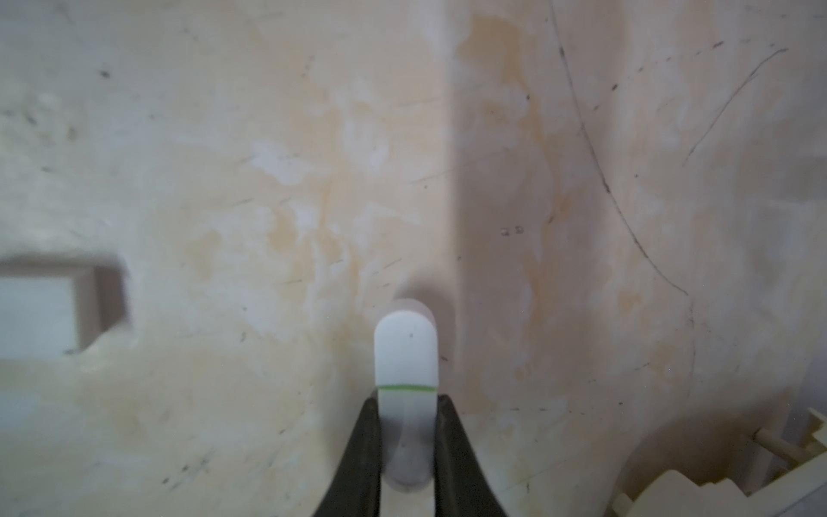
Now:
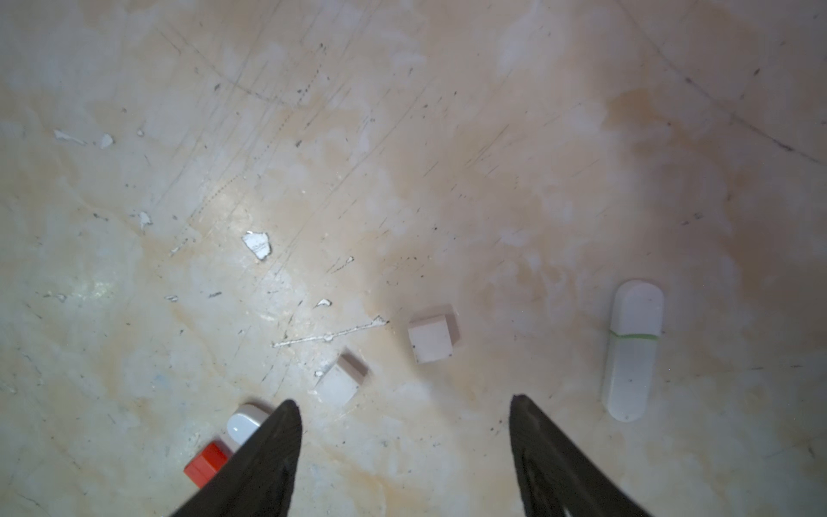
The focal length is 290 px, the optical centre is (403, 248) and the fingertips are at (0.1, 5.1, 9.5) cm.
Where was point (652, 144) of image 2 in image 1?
[505, 111]
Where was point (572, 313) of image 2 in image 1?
[343, 316]
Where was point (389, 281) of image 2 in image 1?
out of view
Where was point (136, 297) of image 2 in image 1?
out of view
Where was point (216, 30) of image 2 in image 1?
out of view
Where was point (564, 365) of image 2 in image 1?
[314, 387]
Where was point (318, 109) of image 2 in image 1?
out of view
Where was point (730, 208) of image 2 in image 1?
[547, 232]
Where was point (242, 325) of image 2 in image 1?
out of view
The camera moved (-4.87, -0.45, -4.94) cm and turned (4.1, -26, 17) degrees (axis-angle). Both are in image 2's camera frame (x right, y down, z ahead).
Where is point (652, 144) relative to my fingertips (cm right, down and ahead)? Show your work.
Same point in image 1: (505, 111)
Lens distortion: small
Without the rotation = (505, 111) rotated by (-4.1, 26, -17) degrees = (623, 50)
Parallax in y = 50 − 144 = -94 px
Pixels from centre = 50 − 248 = -198 px
Depth = (focal length × move down − pixels from centre × move ahead) ÷ parallax = (290 × (-0.45) − (-198) × (-4.94)) ÷ (-94) = (-130.5 − 978.12) ÷ (-94) = -1108.62 ÷ (-94) = 11.8 cm
Right of the camera ≈ 10.2 cm
Down from the camera ≈ -4.0 cm
Offset = (right, down, depth) − fingertips = (10.2, -4.0, 11.8) − (0.1, 5.1, 9.5) = (10.1, -9.1, 2.3) cm
Is that point where the fingertips would close? no
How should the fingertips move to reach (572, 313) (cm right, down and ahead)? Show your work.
Same point in image 1: (343, 316)
Lens distortion: small
Without the rotation = (343, 316) rotated by (-4.1, 26, -17) degrees = (503, 336)
Parallax in x = 503 − 572 = -69 px
Pixels from centre = 503 − 403 = 100 px
Depth = (focal length × move right − pixels from centre × move ahead) ÷ parallax = (290 × (-4.87) − 100 × (-4.94)) ÷ (-69) = (-1412.3 − (-494)) ÷ (-69) = -918.3 ÷ (-69) = 13.3 cm
Right of the camera ≈ 7.8 cm
Down from the camera ≈ 2.8 cm
Offset = (right, down, depth) − fingertips = (7.8, 2.8, 13.3) − (0.1, 5.1, 9.5) = (7.7, -2.3, 3.8) cm
Is that point where the fingertips would close? no
